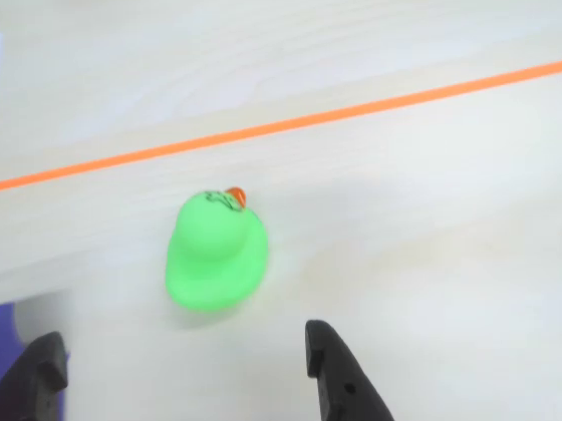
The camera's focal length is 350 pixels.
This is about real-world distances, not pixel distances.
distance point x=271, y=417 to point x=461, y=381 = 87 millimetres.
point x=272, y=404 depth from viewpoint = 164 millimetres.
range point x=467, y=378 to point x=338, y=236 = 90 millimetres.
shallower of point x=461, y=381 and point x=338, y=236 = Point x=461, y=381.
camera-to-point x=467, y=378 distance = 163 millimetres.
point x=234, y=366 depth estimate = 176 millimetres.
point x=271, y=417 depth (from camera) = 161 millimetres.
